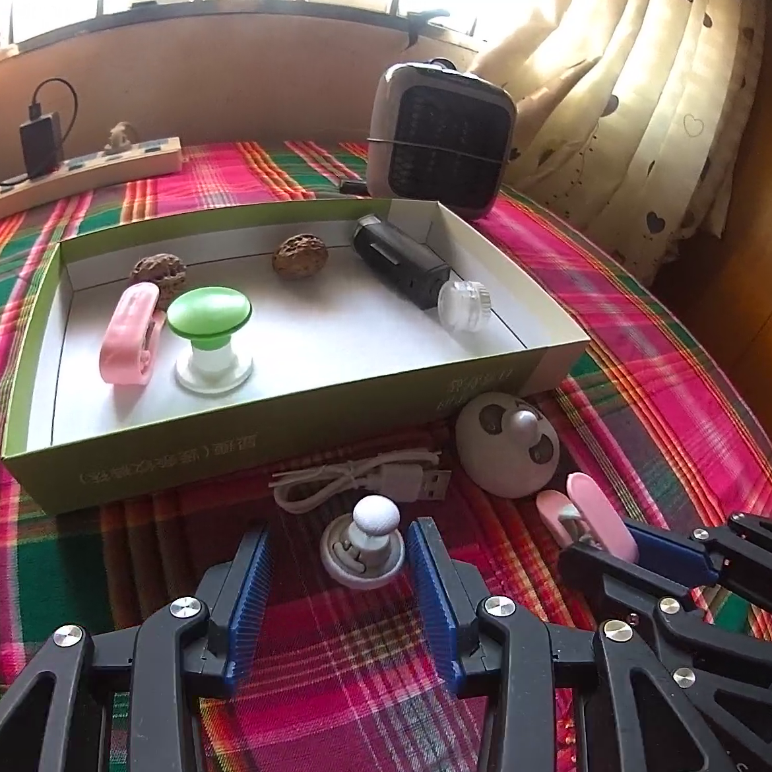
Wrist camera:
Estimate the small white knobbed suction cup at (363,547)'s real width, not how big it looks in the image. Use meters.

0.024 meters

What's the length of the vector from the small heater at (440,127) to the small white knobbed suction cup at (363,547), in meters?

0.302 meters

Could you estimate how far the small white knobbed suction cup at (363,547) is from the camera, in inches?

4.4 inches

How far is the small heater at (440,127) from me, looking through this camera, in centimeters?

24.3 centimeters

